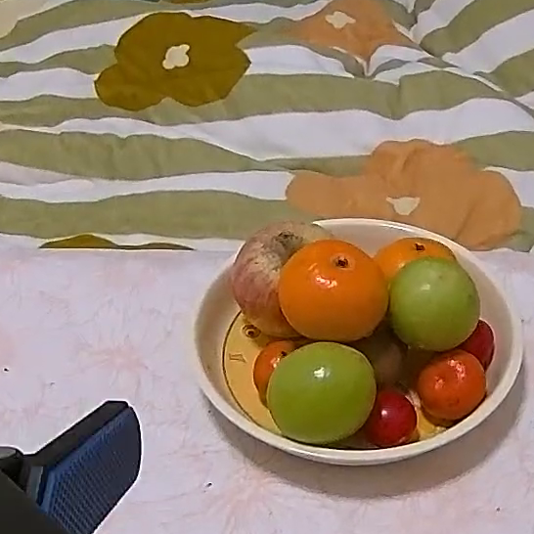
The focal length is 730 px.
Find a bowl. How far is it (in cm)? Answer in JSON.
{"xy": [222, 340], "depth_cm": 45.2}
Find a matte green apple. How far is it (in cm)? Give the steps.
Position in the image: (320, 398)
Edge pixels: (267, 393), (376, 393)
Size in pixels = 376 − 267 = 109 px
Real size ≈ 5.6 cm
Depth = focal length × real size ÷ size in pixels = 730 × 5.6 ÷ 109 = 37.5 cm
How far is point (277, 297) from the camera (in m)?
0.397
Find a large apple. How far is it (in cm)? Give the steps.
Position in the image: (255, 270)
Edge pixels: (254, 326), (290, 221)
Size in pixels = √((290 − 254)² + (326 − 221)²) = 111 px
Real size ≈ 6.7 cm
Depth = focal length × real size ÷ size in pixels = 730 × 6.7 ÷ 111 = 44.1 cm
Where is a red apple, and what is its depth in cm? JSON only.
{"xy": [390, 424], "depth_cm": 38.0}
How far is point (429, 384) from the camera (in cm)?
39.5
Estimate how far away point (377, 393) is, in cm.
39.3
